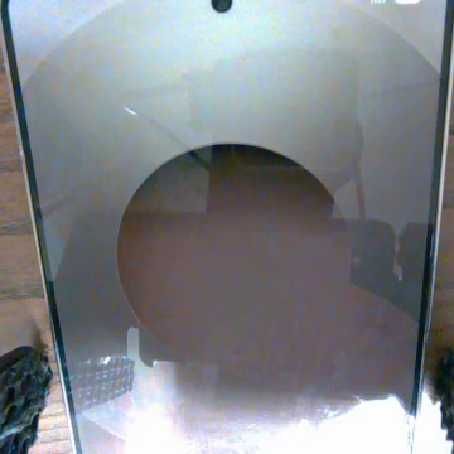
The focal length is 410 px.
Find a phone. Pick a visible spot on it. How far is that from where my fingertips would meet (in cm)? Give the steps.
Where the fingertips would meet: pixel (243, 372), depth ≈ 9.5 cm
Phone: pixel (235, 120), depth ≈ 8.1 cm
Forward = object depth − fingertip depth = 8.1 − 9.5 = -1.4 cm
Right of the fingertips ≈ -0.1 cm
Down from the fingertips ≈ -5.5 cm
Total distance = √(forward² + right² + down²) = √((-1.4)² + (-0.1)² + (-5.5)²) = 5.7 cm
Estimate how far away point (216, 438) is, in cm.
10.1
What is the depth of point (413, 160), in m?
0.083
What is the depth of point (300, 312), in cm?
9.2
